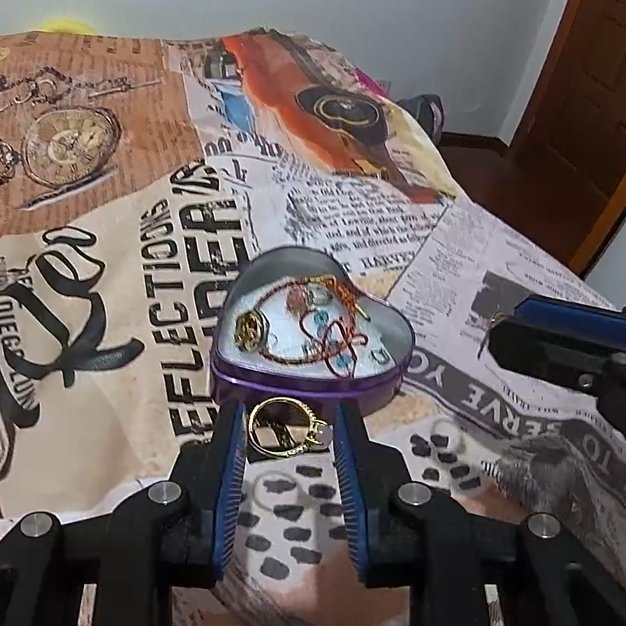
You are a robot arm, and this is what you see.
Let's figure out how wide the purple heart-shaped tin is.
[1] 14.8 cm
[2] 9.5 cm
[2]
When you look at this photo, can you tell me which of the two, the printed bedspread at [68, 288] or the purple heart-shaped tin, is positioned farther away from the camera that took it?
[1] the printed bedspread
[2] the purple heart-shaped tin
[1]
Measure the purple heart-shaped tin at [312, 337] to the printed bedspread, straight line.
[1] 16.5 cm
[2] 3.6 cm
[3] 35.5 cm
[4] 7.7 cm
[1]
